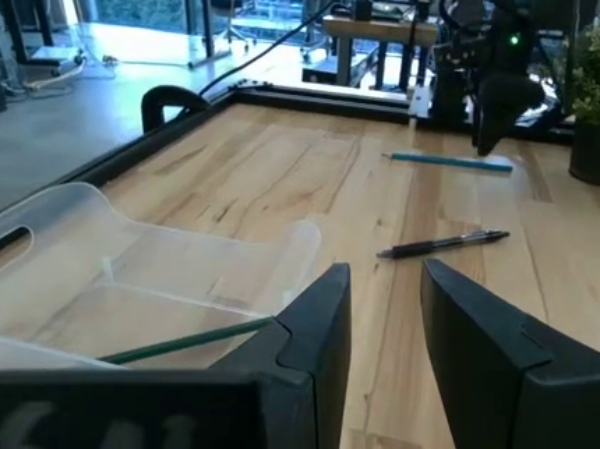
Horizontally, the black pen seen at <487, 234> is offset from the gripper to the right.
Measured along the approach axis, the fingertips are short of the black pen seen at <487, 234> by 12.2 inches.
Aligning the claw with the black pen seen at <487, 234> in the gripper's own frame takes 5.2 inches to the right and 5.0 inches down.
